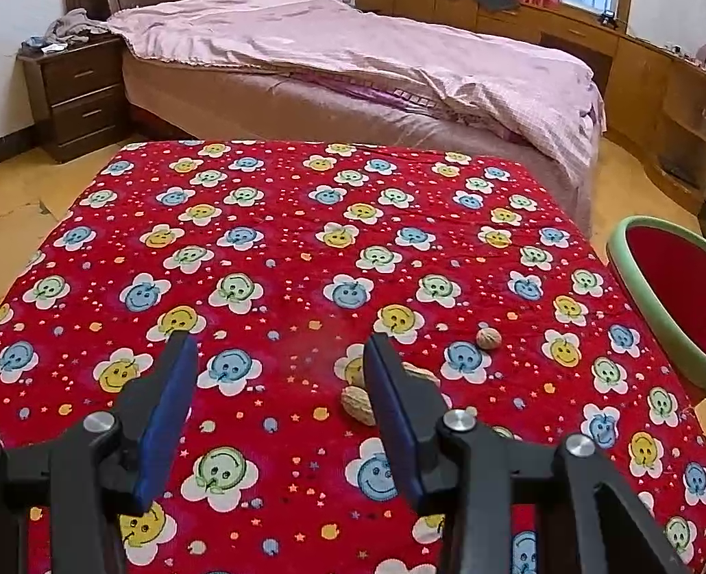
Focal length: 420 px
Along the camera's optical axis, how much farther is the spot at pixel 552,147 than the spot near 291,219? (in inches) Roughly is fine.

17 in

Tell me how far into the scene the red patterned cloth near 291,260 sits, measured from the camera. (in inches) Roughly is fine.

14 in

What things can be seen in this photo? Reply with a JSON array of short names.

["gripper fingers", "red cloth with smiley flowers", "peanuts", "bed", "pink bed cover", "nightstand", "wooden cabinets", "round item with green rim"]

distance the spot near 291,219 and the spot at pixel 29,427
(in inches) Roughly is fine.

11 in

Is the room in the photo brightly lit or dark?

Brightly lit

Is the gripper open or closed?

Open

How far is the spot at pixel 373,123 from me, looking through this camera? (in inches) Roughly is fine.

41 in

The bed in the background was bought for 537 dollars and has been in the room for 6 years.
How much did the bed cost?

537 dollars

